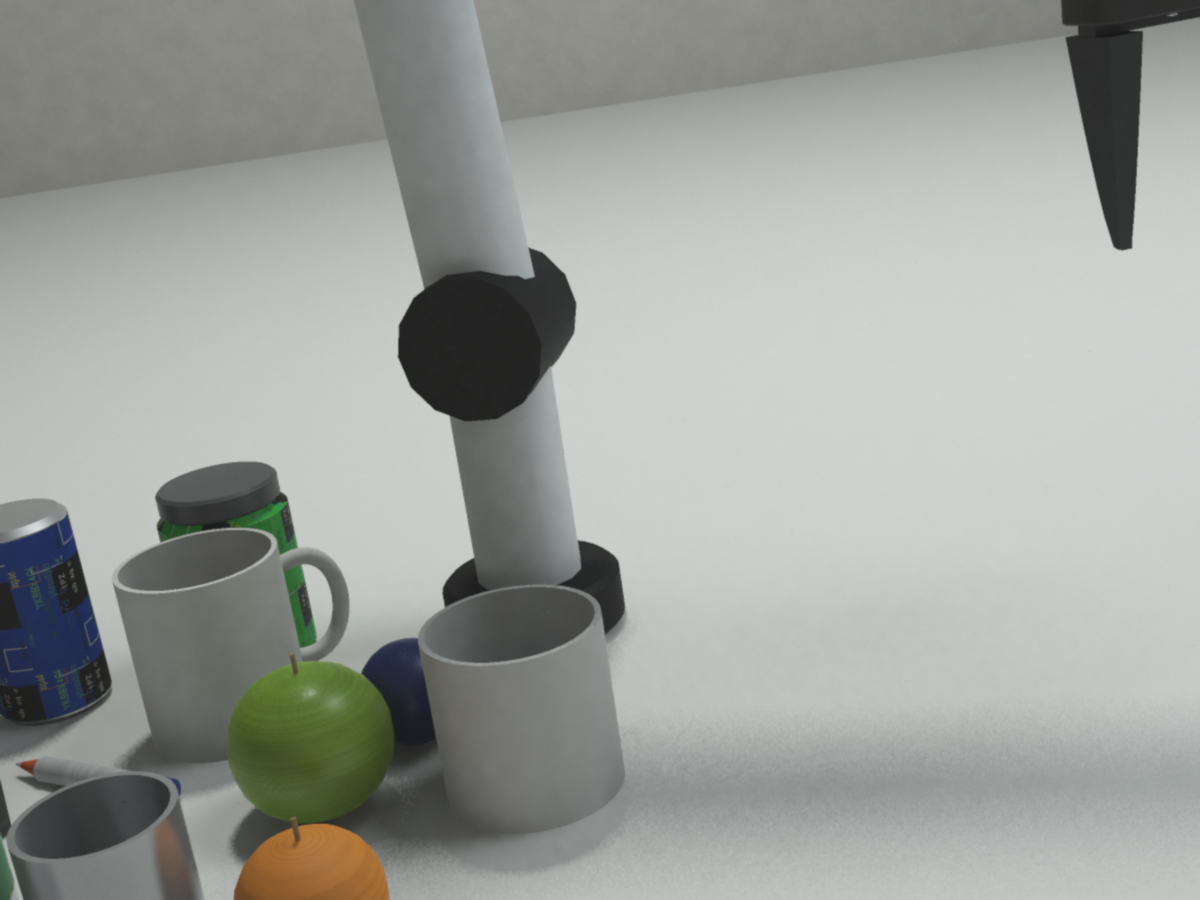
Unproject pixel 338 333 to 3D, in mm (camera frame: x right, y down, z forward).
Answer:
(-304, -136, 1806)

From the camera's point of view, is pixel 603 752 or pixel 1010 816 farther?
pixel 603 752

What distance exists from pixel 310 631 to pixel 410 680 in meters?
0.17

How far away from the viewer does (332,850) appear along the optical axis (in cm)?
63.7

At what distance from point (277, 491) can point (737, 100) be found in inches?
108.83

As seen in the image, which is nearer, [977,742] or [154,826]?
[154,826]

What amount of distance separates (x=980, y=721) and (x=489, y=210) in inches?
14.74

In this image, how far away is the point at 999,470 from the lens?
109.8 cm

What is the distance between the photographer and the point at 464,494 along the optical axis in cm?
92.1

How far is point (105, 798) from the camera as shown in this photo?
2.168 ft

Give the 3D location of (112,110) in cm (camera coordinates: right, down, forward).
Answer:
(-115.1, -80.2, 366.4)

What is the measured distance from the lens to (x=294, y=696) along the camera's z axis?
74.1 cm

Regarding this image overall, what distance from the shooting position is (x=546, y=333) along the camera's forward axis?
862mm

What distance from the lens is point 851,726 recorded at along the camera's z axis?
0.79 metres

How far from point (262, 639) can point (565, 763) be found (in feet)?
0.68

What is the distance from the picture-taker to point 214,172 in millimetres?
3589

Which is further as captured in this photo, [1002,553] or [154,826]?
[1002,553]

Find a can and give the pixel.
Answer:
[46, 619]
